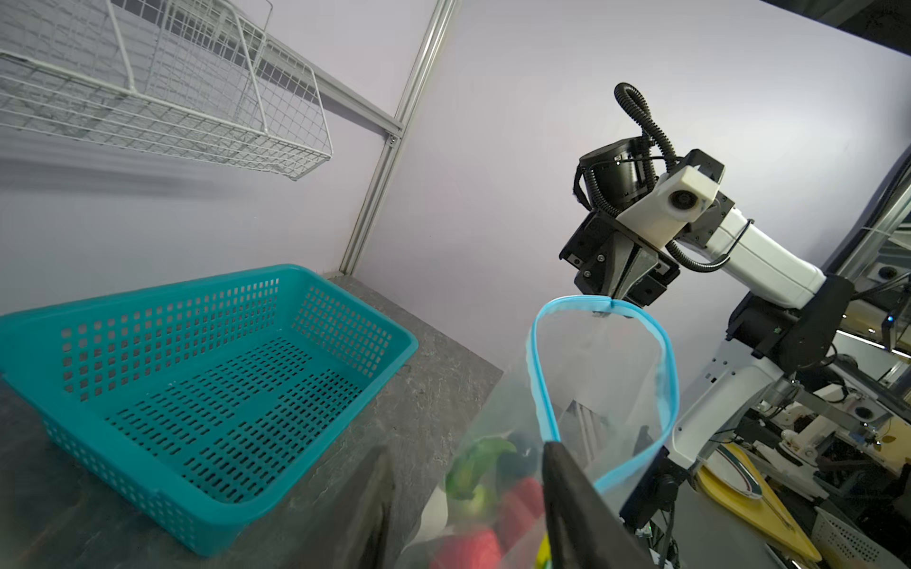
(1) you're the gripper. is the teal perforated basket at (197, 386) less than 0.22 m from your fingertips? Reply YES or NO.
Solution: NO
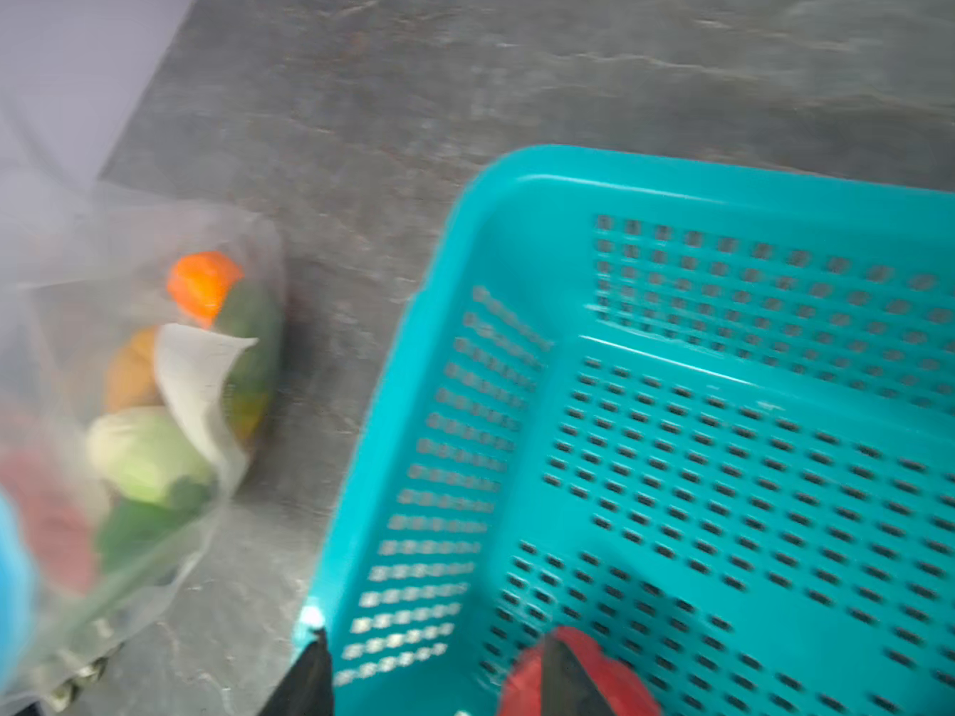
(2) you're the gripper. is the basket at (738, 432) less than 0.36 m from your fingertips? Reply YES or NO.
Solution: YES
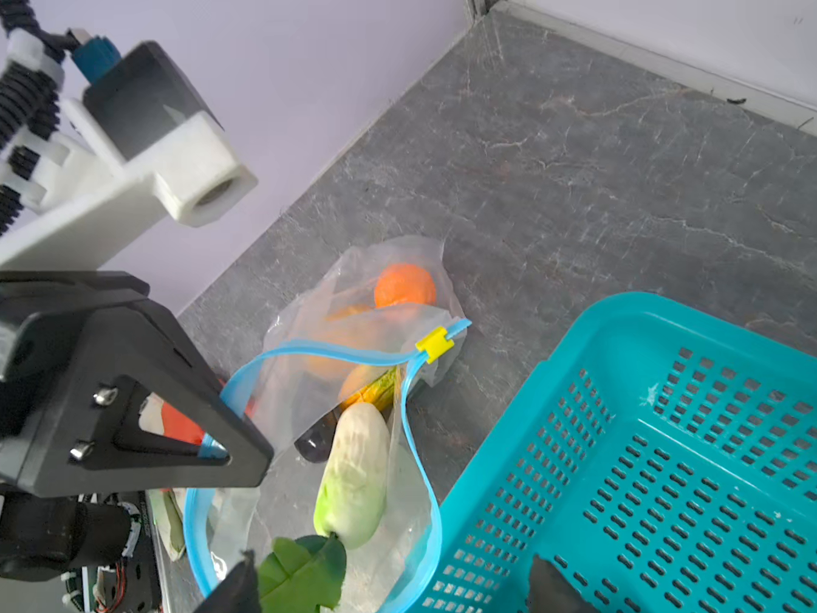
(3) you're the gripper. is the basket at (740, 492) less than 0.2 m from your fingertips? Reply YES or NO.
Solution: NO
